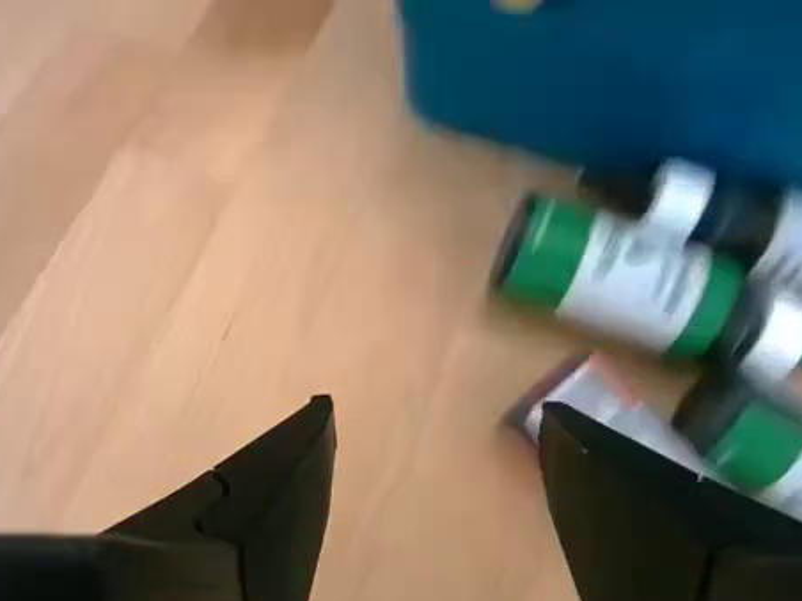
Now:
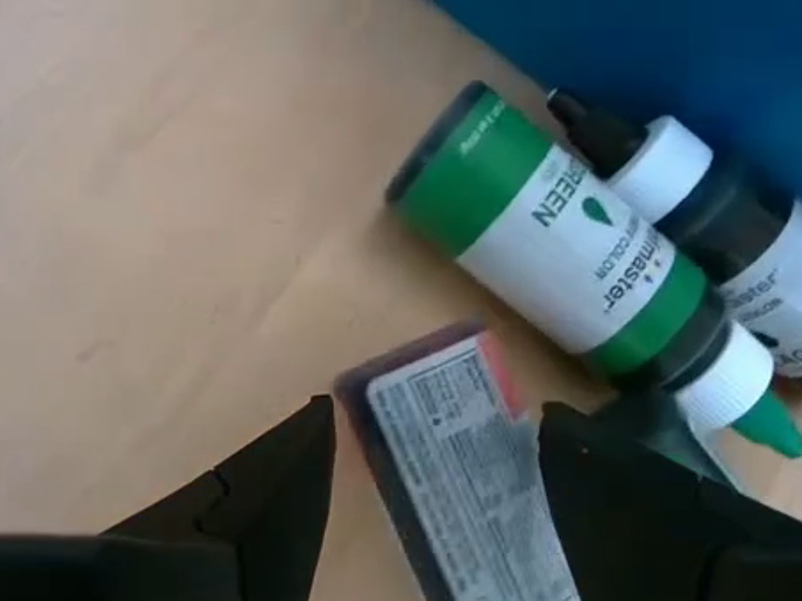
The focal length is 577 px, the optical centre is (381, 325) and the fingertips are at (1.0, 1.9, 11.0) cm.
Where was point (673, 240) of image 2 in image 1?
[707, 243]
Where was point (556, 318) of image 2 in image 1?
[636, 333]
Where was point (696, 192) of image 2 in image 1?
[710, 207]
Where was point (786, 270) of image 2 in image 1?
[799, 241]
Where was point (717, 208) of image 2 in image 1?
[730, 214]
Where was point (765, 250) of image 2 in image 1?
[776, 233]
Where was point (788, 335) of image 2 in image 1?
out of view
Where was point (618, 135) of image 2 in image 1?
[640, 181]
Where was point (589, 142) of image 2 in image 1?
[621, 196]
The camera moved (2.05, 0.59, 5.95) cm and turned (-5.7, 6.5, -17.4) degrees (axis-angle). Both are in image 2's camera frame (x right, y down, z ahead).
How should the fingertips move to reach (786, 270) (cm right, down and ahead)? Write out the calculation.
In image 1: (799, 241)
Lens distortion: small
Corrected for the turn = (799, 241) rotated by (5.7, -6.5, 17.4) degrees = (724, 303)
Parallax in x = 724 - 786 = -62 px
Pixels from centre = 724 - 381 = 343 px
Depth = (focal length · move right - pixels from centre · move ahead) / parallax = (577 · 2.05 - 343 · 5.95) / (-62) = (1182.85 - 2040.85) / (-62) = -858 / (-62) = 13.8 cm
Right of the camera = (x - centre x) · depth / focal length = (786 - 381) · 13.8 / 577 = 9.7 cm
Down from the camera = (y - centre y) · depth / focal length = (270 - 325) · 13.8 / 577 = -1.3 cm
From the fingertips = (right, down, depth) - fingertips = (9.7, -1.3, 13.8) - (1.0, 1.9, 11.0) = (8.7, -3.2, 2.8) cm
Between the fingers? no
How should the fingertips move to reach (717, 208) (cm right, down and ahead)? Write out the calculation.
In image 1: (730, 214)
Lens distortion: small
Corrected for the turn = (730, 214) rotated by (5.7, -6.5, 17.4) degrees = (675, 259)
Parallax in y = 259 - 208 = 51 px
Pixels from centre = 259 - 325 = -66 px
Depth = (focal length · move down - pixels from centre · move ahead) / parallax = (577 · 0.59 - (-66) · 5.95) / 51 = (340.43 - (-392.7)) / 51 = 733.13 / 51 = 14.4 cm
Right of the camera = (x - centre x) · depth / focal length = (717 - 381) · 14.4 / 577 = 8.4 cm
Down from the camera = (y - centre y) · depth / focal length = (208 - 325) · 14.4 / 577 = -2.9 cm
From the fingertips = (right, down, depth) - fingertips = (8.4, -2.9, 14.4) - (1.0, 1.9, 11.0) = (7.4, -4.8, 3.4) cm
Between the fingers? no
